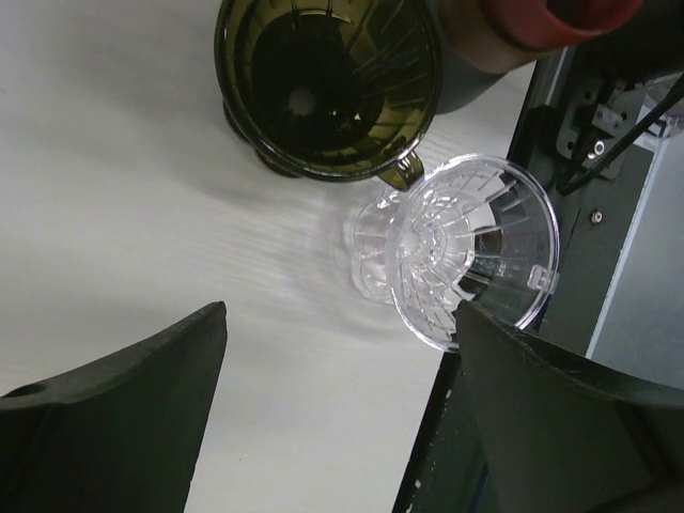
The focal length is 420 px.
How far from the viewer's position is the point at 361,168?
19.8 centimetres

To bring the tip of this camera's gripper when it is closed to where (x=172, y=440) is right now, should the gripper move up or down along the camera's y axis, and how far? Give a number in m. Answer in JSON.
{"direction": "down", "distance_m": 0.026}

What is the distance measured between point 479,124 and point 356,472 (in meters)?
0.273

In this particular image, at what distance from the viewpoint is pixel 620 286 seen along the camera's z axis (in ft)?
1.177

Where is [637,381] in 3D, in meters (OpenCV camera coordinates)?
(0.055, 0.023, 0.078)

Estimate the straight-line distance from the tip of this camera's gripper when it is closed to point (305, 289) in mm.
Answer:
132

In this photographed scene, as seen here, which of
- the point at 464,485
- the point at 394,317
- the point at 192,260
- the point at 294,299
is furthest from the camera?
the point at 464,485

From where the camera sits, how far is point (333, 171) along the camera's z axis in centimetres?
19.3

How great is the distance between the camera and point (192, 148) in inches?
9.66

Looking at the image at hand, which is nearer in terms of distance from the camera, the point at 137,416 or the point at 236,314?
the point at 137,416

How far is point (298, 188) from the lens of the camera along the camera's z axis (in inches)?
10.55

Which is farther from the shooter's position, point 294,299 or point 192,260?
point 294,299

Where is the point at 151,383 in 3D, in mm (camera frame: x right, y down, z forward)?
(-42, 27, 90)

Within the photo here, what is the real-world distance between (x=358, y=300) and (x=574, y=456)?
22.2cm

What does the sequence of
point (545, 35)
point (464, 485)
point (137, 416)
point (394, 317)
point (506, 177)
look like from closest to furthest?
point (137, 416)
point (545, 35)
point (506, 177)
point (394, 317)
point (464, 485)

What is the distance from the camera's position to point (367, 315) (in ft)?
0.971

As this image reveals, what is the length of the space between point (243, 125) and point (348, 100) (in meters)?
0.093

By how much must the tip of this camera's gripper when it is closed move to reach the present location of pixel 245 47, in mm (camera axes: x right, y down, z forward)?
(-43, -114, 38)

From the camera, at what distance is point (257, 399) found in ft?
0.919

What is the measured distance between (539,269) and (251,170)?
7.19 inches

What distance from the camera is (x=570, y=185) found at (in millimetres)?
306

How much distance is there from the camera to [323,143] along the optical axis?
22.8cm

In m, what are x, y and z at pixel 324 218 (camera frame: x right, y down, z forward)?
(-0.014, -0.027, 0.276)

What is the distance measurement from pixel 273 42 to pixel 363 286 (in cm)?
16.1

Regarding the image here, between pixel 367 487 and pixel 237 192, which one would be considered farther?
pixel 367 487

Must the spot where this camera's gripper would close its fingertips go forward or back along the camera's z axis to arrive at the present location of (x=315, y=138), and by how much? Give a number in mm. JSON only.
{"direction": "forward", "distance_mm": 86}

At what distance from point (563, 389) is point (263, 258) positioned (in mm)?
214
